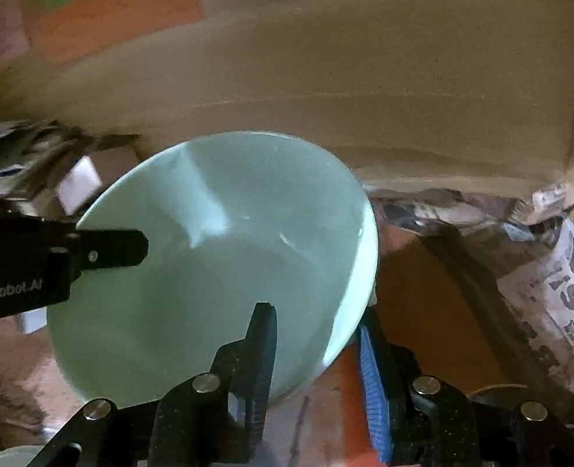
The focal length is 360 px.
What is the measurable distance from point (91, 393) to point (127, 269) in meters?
0.07

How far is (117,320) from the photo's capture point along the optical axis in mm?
158

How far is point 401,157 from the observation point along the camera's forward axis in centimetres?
29.1

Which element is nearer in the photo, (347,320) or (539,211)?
(347,320)

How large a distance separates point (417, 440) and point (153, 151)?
356 millimetres

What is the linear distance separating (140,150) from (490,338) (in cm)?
36.2

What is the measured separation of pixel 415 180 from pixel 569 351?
0.19 m

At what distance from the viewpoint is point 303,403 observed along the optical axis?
0.20 metres

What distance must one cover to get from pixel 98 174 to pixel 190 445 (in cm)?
30.5

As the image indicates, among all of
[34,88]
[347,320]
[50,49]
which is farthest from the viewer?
[34,88]

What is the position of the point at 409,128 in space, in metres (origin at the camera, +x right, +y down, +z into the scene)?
(0.099, -0.085, 0.272)

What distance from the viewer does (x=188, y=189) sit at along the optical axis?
183 mm

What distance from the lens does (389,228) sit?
12.47 inches

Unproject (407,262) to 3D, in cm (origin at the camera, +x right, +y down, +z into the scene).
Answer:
(9.8, 2.3, 28.0)

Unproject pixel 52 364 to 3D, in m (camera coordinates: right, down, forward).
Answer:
(-0.206, 0.113, 0.250)

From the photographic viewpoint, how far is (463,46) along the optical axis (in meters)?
0.21

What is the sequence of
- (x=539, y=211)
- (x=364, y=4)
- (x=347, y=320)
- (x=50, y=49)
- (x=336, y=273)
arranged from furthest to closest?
(x=50, y=49) > (x=539, y=211) > (x=364, y=4) > (x=336, y=273) > (x=347, y=320)

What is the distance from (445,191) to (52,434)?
38.5 centimetres

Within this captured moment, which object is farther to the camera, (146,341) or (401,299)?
(401,299)

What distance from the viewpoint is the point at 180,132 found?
329 millimetres

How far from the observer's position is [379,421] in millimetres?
77

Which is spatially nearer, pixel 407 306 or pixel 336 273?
pixel 336 273

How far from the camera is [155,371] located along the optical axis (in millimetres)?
151
